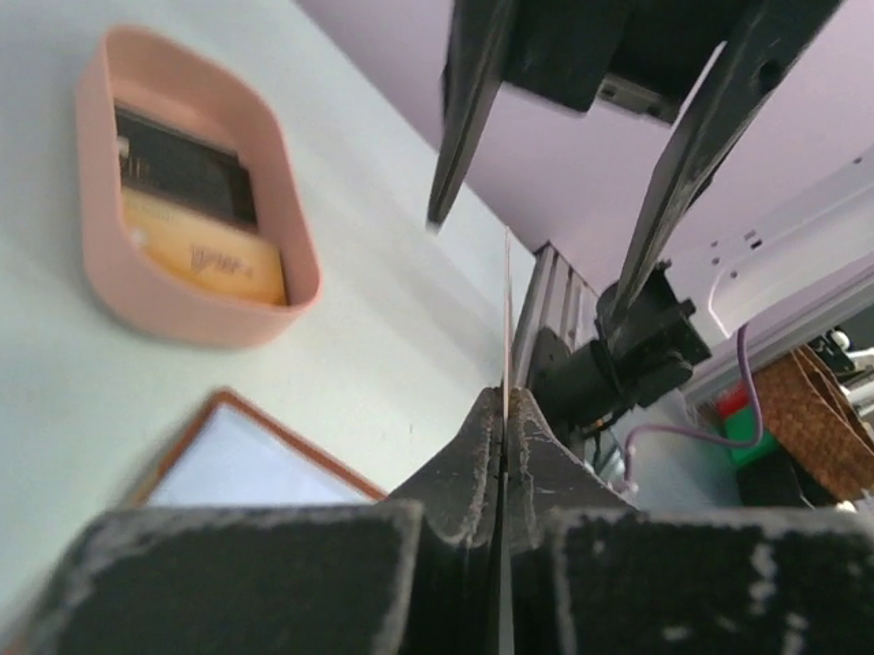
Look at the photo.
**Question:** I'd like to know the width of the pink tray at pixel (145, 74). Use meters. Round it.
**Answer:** I'd put it at 0.11 m.

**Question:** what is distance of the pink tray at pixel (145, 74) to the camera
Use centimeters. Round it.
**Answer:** Its depth is about 33 cm.

